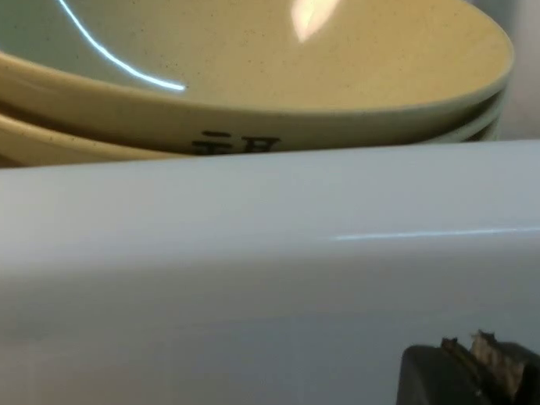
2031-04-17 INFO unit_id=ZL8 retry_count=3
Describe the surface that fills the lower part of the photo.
Smooth, glossy white surface
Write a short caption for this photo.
Stacked bowls behind a white edge
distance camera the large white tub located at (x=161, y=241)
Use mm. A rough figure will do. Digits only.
119
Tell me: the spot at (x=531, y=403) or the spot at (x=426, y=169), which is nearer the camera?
spot at (x=531, y=403)
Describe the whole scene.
A stack of shiny, yellowish-tan bowls with dark lettering on the outside sits behind a glossy white edge. Bright light reflects off the inside of the top bowl. A dark gripper tip with a rough brown part shows in the bottom right corner.
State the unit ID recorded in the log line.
The unit ID is ZL8.
